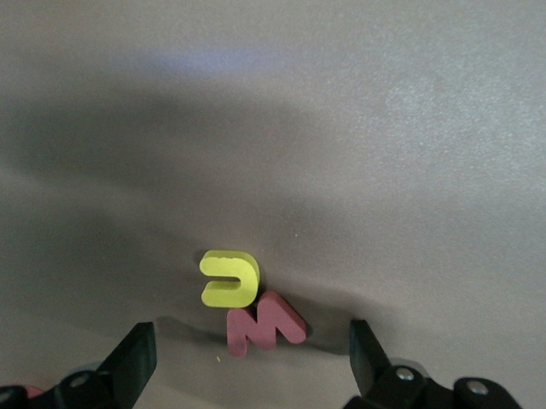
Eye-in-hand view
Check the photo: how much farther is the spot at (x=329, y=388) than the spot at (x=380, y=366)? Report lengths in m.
That's about 0.042 m.
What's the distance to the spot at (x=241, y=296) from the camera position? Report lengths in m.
0.138 m from the camera.
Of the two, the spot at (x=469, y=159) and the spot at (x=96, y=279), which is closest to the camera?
The spot at (x=469, y=159) is the nearer one.
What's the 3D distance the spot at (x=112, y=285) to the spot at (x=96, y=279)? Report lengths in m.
About 0.007 m.
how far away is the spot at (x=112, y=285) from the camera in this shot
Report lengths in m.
Estimated at 0.150 m.
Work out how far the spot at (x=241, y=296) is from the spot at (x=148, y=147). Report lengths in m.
Somewhere around 0.072 m.
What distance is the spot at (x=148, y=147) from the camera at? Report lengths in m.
Approximately 0.133 m.
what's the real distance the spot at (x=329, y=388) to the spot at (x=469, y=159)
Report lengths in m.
Best guess: 0.119 m.
